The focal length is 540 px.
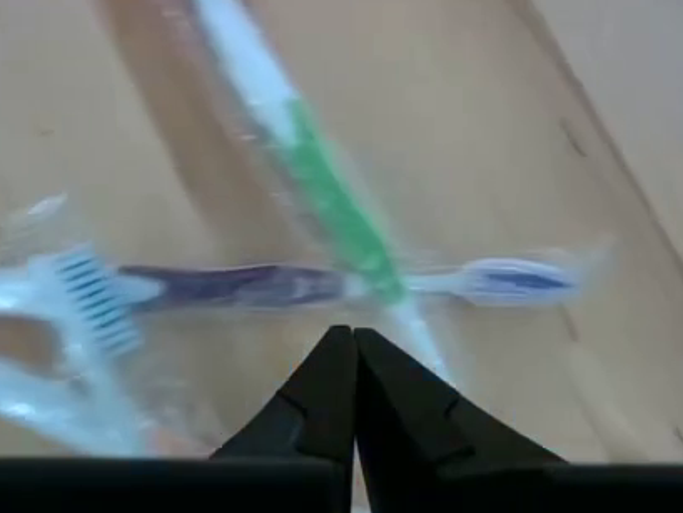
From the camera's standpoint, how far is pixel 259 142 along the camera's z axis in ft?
0.51

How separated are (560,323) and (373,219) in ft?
0.21

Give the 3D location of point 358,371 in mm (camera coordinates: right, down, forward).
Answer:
(2, 18, 85)

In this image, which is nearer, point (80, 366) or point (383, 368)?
point (383, 368)

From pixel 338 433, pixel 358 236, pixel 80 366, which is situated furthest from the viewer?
pixel 358 236

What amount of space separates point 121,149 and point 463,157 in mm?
100

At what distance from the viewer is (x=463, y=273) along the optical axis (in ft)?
0.52

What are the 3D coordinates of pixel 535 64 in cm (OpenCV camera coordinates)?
(6.1, -6.0, 17.5)

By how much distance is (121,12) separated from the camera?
0.508 ft

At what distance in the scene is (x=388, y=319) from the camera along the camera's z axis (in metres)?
0.15

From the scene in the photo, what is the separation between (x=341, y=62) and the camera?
16.3 cm

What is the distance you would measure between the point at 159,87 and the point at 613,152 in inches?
5.53

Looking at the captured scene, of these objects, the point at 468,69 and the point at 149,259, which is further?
the point at 468,69

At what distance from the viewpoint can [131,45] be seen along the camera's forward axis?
0.505 feet

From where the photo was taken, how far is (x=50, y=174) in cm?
14.5

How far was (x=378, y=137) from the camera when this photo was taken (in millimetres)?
161

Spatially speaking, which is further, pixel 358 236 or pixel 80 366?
pixel 358 236

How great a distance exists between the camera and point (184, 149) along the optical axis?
0.15m

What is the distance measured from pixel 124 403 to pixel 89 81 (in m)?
0.09

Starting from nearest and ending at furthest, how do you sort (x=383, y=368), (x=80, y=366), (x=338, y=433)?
(x=338, y=433)
(x=383, y=368)
(x=80, y=366)

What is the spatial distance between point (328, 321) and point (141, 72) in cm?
9.0

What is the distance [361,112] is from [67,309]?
0.10 meters

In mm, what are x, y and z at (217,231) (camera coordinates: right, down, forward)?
(-35, -7, 150)
